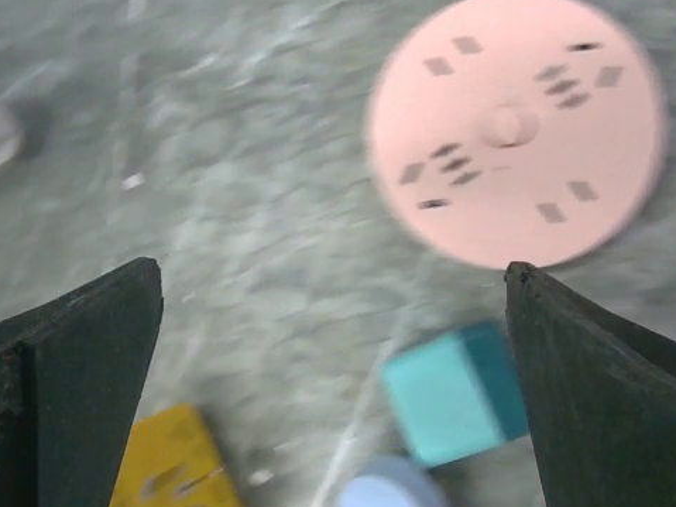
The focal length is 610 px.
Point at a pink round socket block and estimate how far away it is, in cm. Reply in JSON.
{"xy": [520, 103], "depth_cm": 21.5}
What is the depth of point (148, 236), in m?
0.280
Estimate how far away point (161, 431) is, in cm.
23.9
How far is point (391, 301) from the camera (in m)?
0.249
